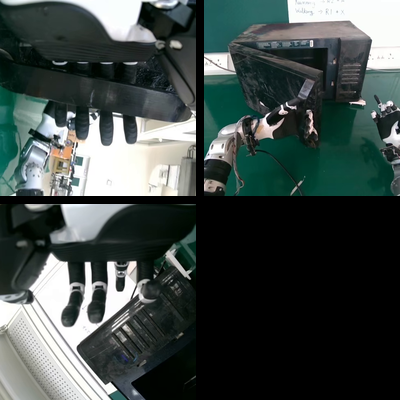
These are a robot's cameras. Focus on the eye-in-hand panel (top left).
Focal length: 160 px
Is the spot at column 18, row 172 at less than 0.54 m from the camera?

yes

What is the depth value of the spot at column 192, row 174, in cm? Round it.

That's 313 cm.

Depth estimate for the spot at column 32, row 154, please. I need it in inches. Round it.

I'd say 13 in.

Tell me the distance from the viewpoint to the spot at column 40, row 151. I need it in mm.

It's 337 mm away.

